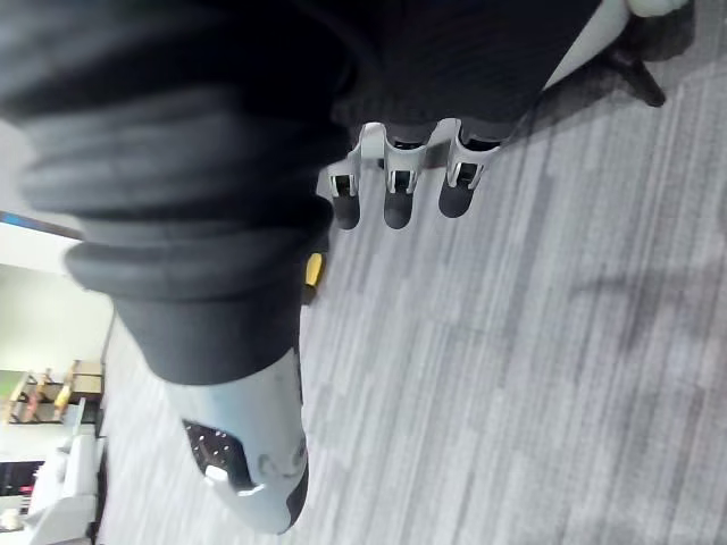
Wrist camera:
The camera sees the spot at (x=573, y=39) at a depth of 6cm.
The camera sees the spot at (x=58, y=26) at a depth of 3cm.
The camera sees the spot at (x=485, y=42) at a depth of 5cm.
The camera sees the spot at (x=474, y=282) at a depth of 78cm.
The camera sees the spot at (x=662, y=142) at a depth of 55cm.
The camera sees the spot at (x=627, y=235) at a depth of 56cm.
